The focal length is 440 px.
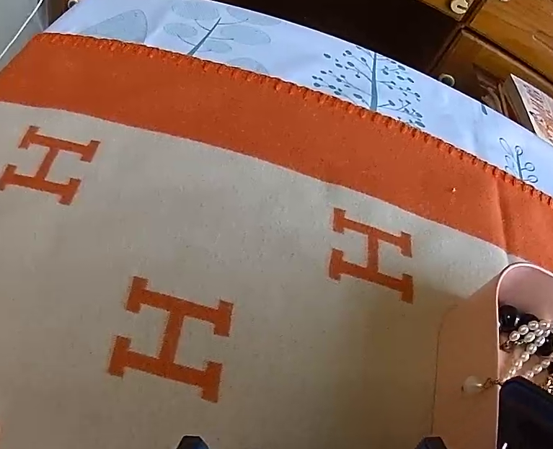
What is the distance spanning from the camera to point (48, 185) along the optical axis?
0.199 m

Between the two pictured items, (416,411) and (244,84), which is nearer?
(416,411)

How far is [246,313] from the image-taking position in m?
0.186

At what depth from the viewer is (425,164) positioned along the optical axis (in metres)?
0.273

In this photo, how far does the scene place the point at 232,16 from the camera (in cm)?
32.3

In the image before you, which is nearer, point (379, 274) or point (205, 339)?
point (205, 339)

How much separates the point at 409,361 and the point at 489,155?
0.194 meters

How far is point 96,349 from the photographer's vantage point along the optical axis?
16.2cm

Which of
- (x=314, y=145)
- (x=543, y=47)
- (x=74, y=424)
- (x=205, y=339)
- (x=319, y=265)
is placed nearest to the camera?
(x=74, y=424)

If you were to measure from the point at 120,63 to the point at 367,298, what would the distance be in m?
0.207

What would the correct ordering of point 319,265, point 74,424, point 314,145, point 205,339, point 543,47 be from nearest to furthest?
point 74,424 → point 205,339 → point 319,265 → point 314,145 → point 543,47

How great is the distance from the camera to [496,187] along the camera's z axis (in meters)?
0.284

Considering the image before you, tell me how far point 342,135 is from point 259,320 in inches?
5.26

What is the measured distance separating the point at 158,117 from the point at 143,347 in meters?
0.131

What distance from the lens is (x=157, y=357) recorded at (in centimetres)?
16.6

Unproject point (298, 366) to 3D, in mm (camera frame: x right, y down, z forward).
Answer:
(9, 59, 178)

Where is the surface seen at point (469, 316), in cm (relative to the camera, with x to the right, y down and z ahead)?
(8.7, 3.9, 18.3)

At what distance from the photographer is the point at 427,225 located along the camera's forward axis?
243 millimetres

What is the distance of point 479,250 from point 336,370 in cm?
12.5

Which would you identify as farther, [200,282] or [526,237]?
[526,237]

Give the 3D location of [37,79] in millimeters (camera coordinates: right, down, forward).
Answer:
(-146, -98, 239)

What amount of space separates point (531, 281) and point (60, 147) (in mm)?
249

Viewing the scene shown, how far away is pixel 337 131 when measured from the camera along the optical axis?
0.267m
